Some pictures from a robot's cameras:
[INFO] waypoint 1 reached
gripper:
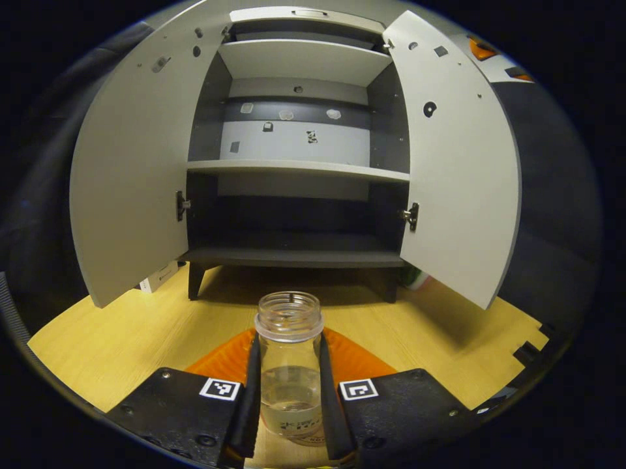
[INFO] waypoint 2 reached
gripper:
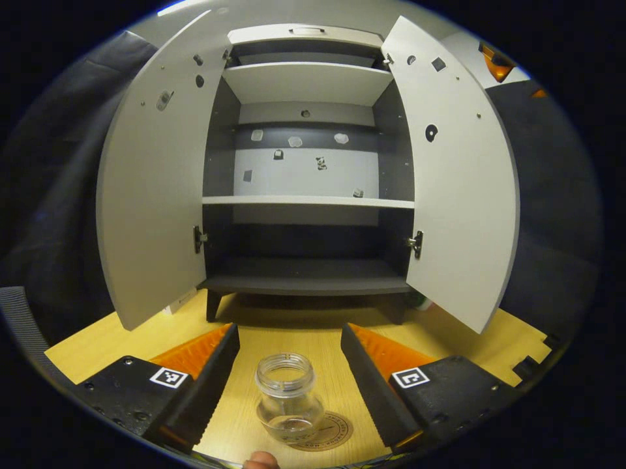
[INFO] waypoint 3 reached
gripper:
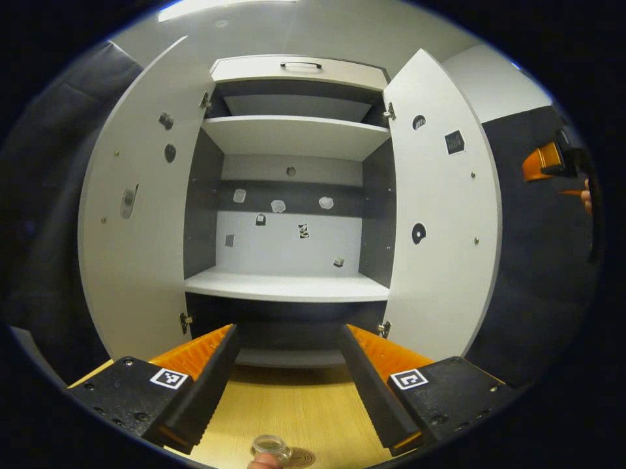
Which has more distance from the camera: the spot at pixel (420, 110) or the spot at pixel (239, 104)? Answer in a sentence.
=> As for the spot at pixel (239, 104) and the spot at pixel (420, 110), the farther away is the spot at pixel (239, 104).
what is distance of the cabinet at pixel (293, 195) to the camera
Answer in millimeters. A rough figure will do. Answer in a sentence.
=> The distance from the camera to the cabinet at pixel (293, 195) is 666 mm.
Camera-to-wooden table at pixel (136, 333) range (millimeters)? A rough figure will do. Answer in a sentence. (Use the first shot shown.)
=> From the lens, the wooden table at pixel (136, 333) is about 256 mm away.
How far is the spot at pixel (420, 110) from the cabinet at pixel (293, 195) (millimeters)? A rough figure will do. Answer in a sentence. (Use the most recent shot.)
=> The spot at pixel (420, 110) and the cabinet at pixel (293, 195) sit about 480 mm from each other.
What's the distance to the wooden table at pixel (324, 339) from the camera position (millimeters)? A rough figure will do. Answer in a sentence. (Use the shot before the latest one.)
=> The distance between the lens and the wooden table at pixel (324, 339) is 423 mm.
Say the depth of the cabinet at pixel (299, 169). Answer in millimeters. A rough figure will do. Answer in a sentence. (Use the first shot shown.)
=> The range from the camera to the cabinet at pixel (299, 169) is 374 mm.
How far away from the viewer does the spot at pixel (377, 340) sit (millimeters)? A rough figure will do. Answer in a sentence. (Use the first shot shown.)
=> Looking through the camera, the spot at pixel (377, 340) is about 344 mm away.
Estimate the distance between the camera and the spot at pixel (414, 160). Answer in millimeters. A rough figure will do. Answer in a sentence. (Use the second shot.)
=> Along the camera's viewing axis, the spot at pixel (414, 160) is 392 mm out.
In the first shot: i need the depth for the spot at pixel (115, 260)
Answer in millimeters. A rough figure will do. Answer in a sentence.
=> From where the picture was taken, the spot at pixel (115, 260) is about 164 mm away.
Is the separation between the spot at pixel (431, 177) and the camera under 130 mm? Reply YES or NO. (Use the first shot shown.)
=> NO
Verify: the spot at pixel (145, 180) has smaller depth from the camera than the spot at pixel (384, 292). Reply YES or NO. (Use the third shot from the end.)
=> YES
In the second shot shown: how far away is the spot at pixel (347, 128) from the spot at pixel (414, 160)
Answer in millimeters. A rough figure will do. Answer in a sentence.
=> The spot at pixel (347, 128) lies at a distance from the spot at pixel (414, 160) of about 350 mm.
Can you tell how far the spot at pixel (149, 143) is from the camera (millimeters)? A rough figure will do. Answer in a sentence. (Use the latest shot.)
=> Looking through the camera, the spot at pixel (149, 143) is about 216 mm away.
